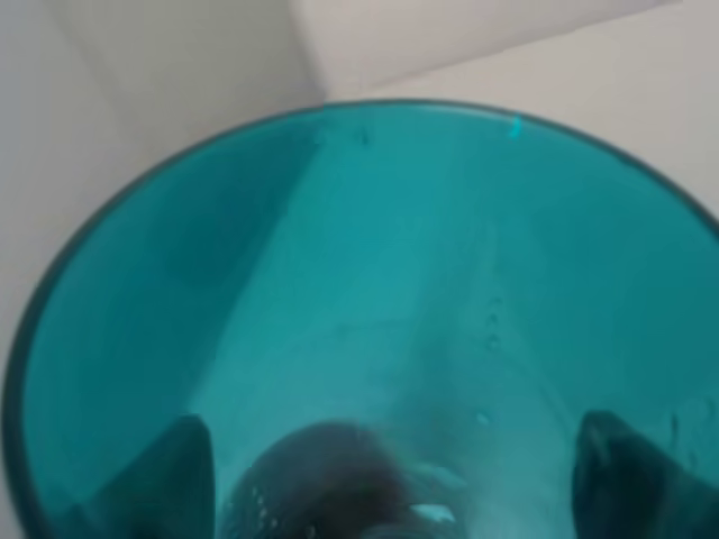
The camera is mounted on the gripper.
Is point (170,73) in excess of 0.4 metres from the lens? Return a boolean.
true

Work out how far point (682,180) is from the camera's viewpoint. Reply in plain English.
I'd say 0.423 metres.

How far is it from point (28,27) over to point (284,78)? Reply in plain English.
They're about 0.300 metres apart.

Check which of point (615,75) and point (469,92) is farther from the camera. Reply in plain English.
Point (469,92) is the farther one.

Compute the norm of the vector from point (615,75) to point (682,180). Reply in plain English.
0.155 metres

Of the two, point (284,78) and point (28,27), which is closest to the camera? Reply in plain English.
Point (28,27) is in front.

